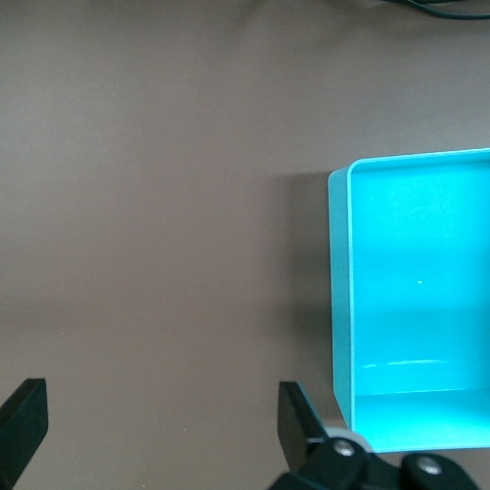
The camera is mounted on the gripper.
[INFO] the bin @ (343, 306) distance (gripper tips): 33.7 cm
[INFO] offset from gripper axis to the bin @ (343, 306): right 18.5 cm, down 4.1 cm
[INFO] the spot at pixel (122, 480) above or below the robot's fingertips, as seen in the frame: below
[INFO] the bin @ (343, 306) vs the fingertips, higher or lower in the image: higher
